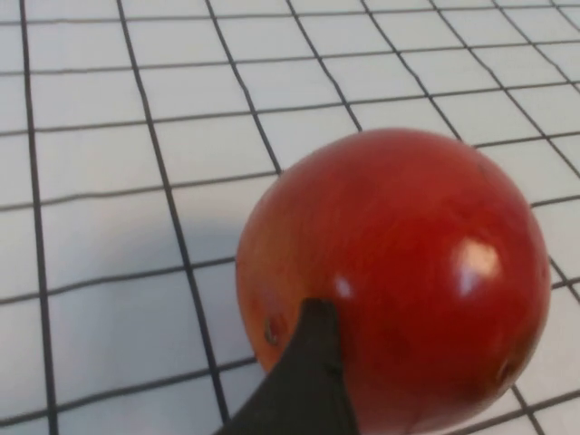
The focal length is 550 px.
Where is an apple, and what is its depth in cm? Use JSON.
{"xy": [397, 226], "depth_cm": 10.9}
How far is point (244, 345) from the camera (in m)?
0.187
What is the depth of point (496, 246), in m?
0.110
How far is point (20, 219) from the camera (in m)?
0.206
